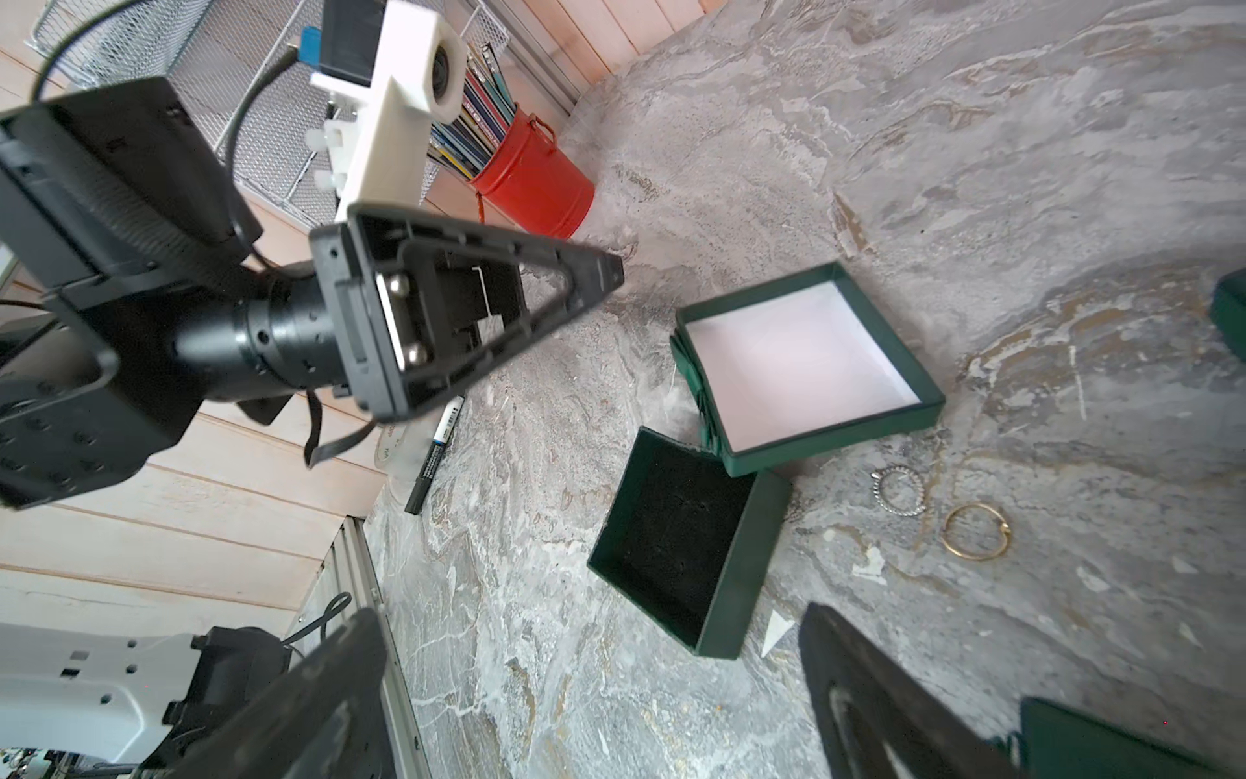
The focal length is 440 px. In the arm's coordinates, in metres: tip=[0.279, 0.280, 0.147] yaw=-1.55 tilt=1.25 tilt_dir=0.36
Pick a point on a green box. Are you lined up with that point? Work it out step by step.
Green box: pixel (690, 533)
Spot straight below the gripper: (839, 682)
Gap right in the image ≈ -0.050 m
Gap up in the image ≈ 0.062 m
Image right, in the arm's axes = (cos(yaw), sin(yaw)) = (cos(-1.55), sin(-1.55)) = (0.021, -1.000)
Image up, in the arm's axes = (-sin(yaw), cos(yaw)) = (1.000, 0.021)
Move = gap right × image right + gap up × image up = -0.050 × (0.021, -1.000) + 0.062 × (1.000, 0.021) = (0.061, 0.051) m
New position = tip + move = (0.279, 0.280) + (0.061, 0.051) = (0.340, 0.331) m
Distance to move = √(0.061² + 0.051²) = 0.080 m
Lined up (within 0.02 m)? 0.080 ≥ 0.02, so no
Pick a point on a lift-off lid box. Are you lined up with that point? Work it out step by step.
Lift-off lid box: pixel (806, 380)
Spot straight below the gripper: (839, 682)
Gap right in the image ≈ 0.031 m, after correcting for the viewing angle (in raw pixels, the point is left of the landing spot)
Gap up in the image ≈ 0.103 m
Image right, in the arm's axes = (cos(yaw), sin(yaw)) = (cos(-1.55), sin(-1.55)) = (0.021, -1.000)
Image up, in the arm's axes = (-sin(yaw), cos(yaw)) = (1.000, 0.021)
Move = gap right × image right + gap up × image up = 0.031 × (0.021, -1.000) + 0.103 × (1.000, 0.021) = (0.104, -0.029) m
New position = tip + move = (0.279, 0.280) + (0.104, -0.029) = (0.383, 0.251) m
Distance to move = √(0.104² + (-0.029)²) = 0.108 m
Lined up (within 0.02 m)? 0.108 ≥ 0.02, so no
